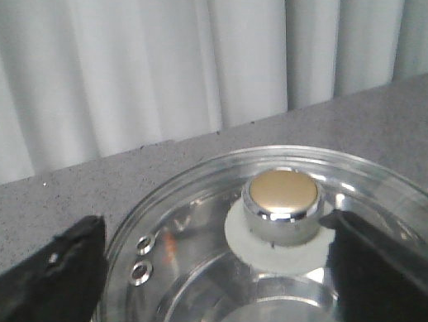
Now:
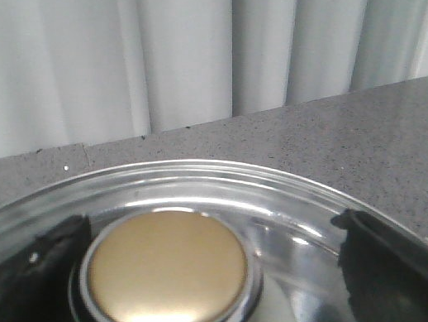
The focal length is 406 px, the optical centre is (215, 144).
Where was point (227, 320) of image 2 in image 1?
[310, 211]
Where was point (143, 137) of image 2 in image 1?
[218, 133]
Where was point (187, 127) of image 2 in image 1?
[252, 122]
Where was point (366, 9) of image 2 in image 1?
[402, 9]
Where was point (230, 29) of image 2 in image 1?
[283, 40]
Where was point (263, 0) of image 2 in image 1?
[310, 14]
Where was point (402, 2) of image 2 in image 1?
out of view
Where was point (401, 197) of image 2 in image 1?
out of view
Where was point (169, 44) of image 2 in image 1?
[235, 57]
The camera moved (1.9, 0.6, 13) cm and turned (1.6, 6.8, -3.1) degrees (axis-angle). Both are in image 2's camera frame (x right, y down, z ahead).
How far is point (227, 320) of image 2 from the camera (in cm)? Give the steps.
Same point in image 1: (310, 211)
Lens distortion: small
Without the rotation = (310, 211) rotated by (-1.6, -6.8, 3.1) degrees = (257, 225)
Disparity in y = 225 - 320 = -95 px
Pixels from centre = 225 - 144 = 81 px
Depth = (focal length * move down - pixels from centre * move ahead) / disparity = (406 * 0.6 - 81 * 13) / (-95) = (243.6 - 1053) / (-95) = -809.4 / (-95) = 8.5 cm
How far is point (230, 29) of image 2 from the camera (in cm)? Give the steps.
Same point in image 1: (283, 40)
Lens distortion: small
Without the rotation = (283, 40) rotated by (-1.6, -6.8, 3.1) degrees = (239, 56)
Disparity in y = 56 - 29 = 27 px
Pixels from centre = 56 - 144 = -88 px
Depth = (focal length * move down - pixels from centre * move ahead) / disparity = (406 * 0.6 - (-88) * 13) / 27 = (243.6 - (-1144)) / 27 = 1387.6 / 27 = 51.4 cm
